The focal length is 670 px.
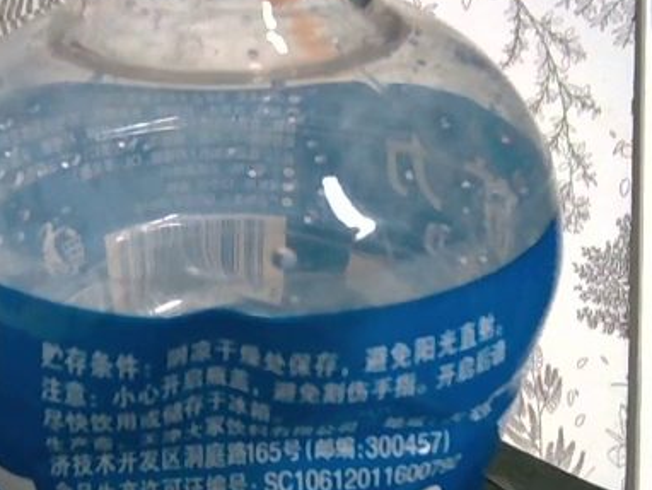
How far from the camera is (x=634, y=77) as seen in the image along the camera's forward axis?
32.8 cm

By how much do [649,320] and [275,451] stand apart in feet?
0.958

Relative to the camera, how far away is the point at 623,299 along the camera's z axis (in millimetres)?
311

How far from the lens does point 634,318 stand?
12.20 inches

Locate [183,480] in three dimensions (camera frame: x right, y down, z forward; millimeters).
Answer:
(-12, 21, 56)

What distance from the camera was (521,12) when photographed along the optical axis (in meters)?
0.330

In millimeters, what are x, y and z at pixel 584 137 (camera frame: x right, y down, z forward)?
(115, -47, 322)

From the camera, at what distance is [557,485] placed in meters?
0.087

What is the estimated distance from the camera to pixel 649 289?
0.312m

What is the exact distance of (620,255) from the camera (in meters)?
0.314

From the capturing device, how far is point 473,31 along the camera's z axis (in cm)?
32.7

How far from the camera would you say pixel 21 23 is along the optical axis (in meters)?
0.319

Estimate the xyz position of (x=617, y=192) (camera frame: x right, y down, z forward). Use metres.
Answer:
(0.128, -0.023, 0.319)
